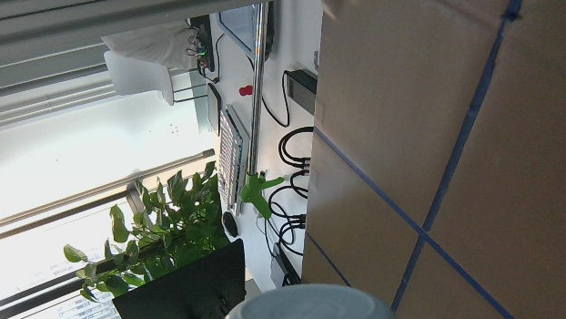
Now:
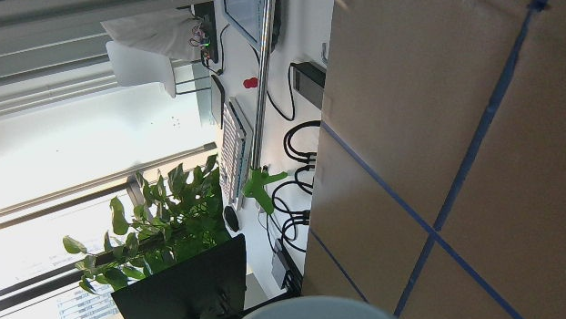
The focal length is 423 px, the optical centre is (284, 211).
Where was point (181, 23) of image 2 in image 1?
[177, 33]
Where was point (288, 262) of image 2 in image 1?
[287, 265]
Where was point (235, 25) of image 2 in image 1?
[229, 34]
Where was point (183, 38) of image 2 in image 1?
[179, 47]
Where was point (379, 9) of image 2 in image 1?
[365, 19]
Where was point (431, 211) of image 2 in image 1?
[420, 212]
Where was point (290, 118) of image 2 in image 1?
[285, 124]
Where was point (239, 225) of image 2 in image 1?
[238, 230]
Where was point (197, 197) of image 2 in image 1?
[197, 203]
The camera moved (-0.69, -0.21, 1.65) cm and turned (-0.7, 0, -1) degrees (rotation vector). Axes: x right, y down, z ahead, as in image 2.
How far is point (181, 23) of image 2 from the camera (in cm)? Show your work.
Match in image 1: (177, 33)
Lens distortion: small
With the camera's turn undone = (177, 33) rotated by (0.7, 0, 1) degrees = (180, 25)
Shift in y = 25 − 23 = 2 px, too small to triangulate
Depth by eye ≈ 138.8 cm
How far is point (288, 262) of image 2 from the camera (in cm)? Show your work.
Match in image 1: (287, 265)
Lens distortion: small
With the camera's turn undone = (287, 265) rotated by (0.7, 0, 1) degrees = (286, 260)
Shift in x = 286 − 288 = -2 px, too small to triangulate
Depth by eye ≈ 116.0 cm
